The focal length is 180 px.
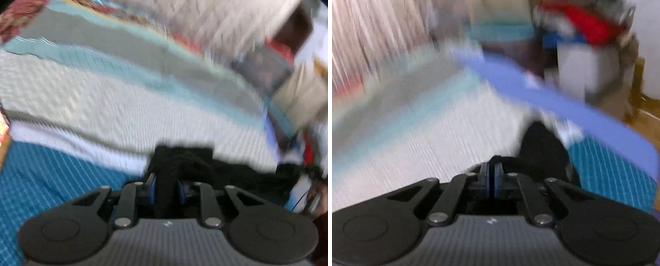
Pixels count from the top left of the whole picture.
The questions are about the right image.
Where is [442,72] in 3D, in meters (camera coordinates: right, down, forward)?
(-0.206, -0.230, 0.632)

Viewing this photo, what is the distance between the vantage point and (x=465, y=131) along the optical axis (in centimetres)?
46.7

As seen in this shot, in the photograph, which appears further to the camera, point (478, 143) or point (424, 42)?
point (424, 42)

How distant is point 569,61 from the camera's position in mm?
396

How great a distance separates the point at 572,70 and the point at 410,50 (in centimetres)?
109.2

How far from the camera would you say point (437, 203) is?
2.56 inches

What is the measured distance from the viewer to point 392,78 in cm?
74.8

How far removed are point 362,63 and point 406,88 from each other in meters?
0.678

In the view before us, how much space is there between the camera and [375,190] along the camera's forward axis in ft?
1.202

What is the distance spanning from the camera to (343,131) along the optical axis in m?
0.496

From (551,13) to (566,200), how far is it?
424 mm

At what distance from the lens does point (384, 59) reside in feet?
3.152

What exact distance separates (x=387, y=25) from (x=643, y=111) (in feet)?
6.089

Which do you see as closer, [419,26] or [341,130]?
[341,130]

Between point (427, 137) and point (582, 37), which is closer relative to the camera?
point (582, 37)

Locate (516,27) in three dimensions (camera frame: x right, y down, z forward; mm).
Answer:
(62, -319, 466)

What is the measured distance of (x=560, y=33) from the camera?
35.9cm
